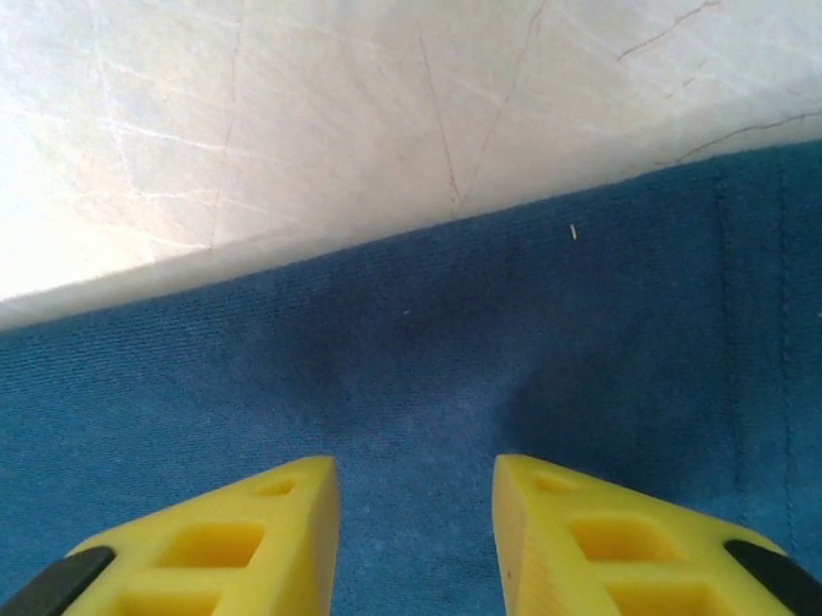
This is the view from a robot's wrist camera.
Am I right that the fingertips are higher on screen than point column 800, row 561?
yes

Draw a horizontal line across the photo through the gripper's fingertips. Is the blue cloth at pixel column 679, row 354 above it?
yes

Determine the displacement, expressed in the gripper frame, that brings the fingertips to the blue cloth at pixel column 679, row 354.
1.6 inches to the right, 0.9 inches up and 0.1 inches forward

